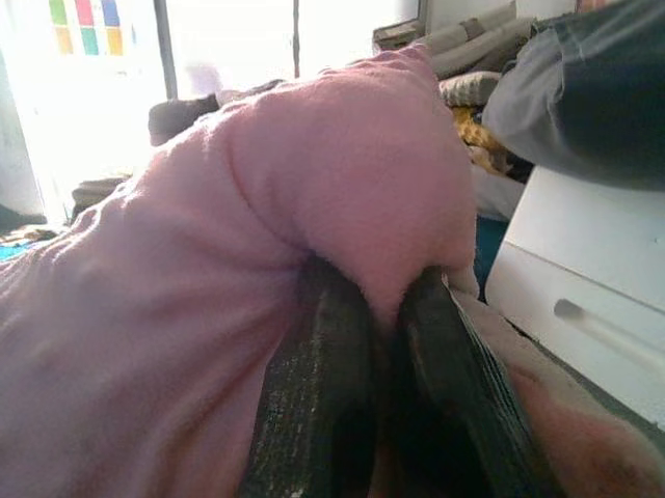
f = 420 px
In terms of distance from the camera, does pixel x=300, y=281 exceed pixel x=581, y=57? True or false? false
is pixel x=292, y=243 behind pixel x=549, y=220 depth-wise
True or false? false
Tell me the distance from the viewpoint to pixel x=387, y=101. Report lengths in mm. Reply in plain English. Roughly 91 mm from the viewpoint.
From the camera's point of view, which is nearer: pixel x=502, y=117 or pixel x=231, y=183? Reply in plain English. It looks like pixel x=231, y=183 is nearer.
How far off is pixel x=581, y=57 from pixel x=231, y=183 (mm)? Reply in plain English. Approximately 238 mm.
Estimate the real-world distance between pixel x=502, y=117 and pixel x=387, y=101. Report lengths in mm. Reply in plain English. Roughly 403 mm in a straight line.
